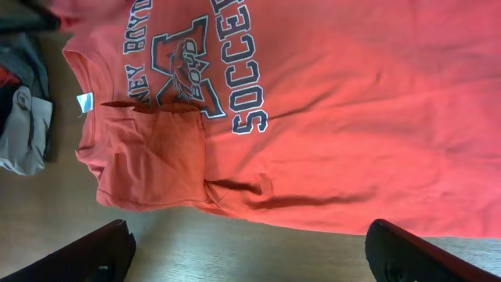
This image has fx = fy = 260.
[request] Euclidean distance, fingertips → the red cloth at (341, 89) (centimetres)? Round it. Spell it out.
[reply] Twenty-two centimetres.
